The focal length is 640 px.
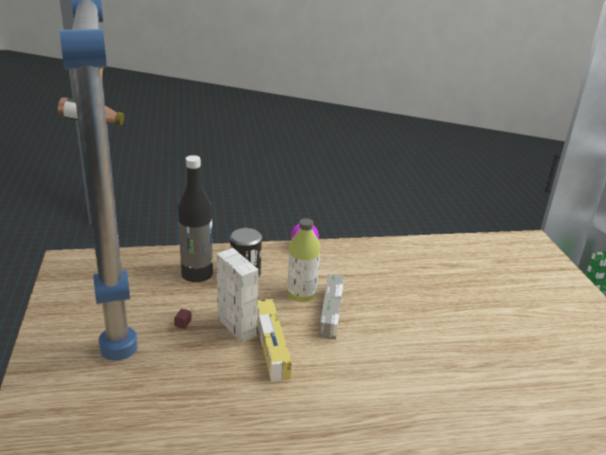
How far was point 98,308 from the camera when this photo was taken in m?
1.389

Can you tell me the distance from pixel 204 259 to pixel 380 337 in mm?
436

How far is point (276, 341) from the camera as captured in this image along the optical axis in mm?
1261

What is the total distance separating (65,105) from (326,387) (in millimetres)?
923

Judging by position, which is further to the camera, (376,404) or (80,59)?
(376,404)

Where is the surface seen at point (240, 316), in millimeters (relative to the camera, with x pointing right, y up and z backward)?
(-125, -179, -1285)

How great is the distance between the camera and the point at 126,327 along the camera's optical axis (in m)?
1.245

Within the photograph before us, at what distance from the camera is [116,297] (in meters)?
1.184

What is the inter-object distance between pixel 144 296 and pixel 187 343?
196mm

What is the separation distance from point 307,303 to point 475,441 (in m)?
0.476

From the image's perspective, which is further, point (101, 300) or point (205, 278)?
point (205, 278)

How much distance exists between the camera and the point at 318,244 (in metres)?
1.407

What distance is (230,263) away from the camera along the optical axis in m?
1.266

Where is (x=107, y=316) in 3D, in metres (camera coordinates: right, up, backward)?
(-0.376, -0.170, -1.212)

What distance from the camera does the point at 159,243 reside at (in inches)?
111.70

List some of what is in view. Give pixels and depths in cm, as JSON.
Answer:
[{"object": "bottle", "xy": [303, 263], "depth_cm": 140.0}, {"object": "box", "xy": [237, 294], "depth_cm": 127.2}]

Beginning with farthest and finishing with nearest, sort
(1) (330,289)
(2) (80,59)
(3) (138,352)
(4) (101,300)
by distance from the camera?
(1) (330,289) > (3) (138,352) > (4) (101,300) > (2) (80,59)

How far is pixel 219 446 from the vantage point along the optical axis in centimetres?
108.5
